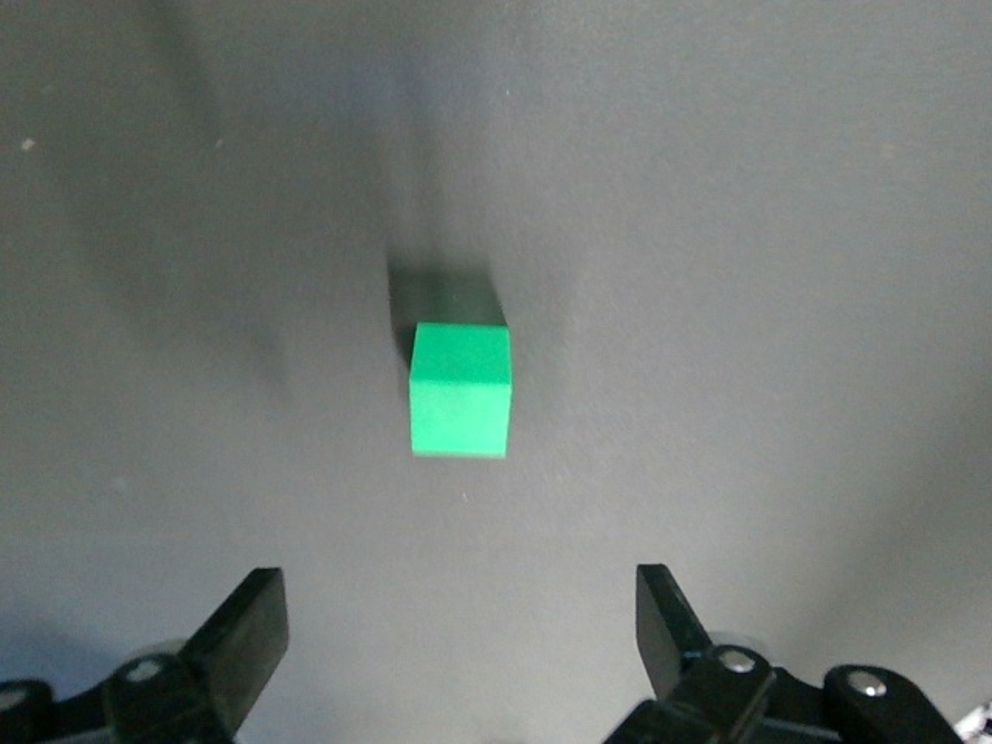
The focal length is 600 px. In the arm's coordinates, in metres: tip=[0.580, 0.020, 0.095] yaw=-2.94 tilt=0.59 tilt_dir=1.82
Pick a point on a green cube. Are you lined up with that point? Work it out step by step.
Green cube: at (459, 368)
Where the gripper would land: (465, 437)
Offset right in the image: about 0.000 m
Offset up in the image: about 0.025 m
Image right, in the arm's axes = (cos(yaw), sin(yaw)) = (cos(-2.94), sin(-2.94)) = (-0.980, -0.200)
Image up, in the arm's axes = (-sin(yaw), cos(yaw)) = (0.200, -0.980)
Move = offset right * image right + offset up * image up = 0.000 * (-0.980, -0.200) + 0.025 * (0.200, -0.980) = (0.005, -0.025) m
New position = tip + move = (0.580, 0.020) + (0.005, -0.025) = (0.585, -0.005) m
Distance to move = sqrt(0.005^2 + (-0.025)^2) = 0.025 m
Lined up (within 0.02 m)? 0.025 >= 0.02, so no
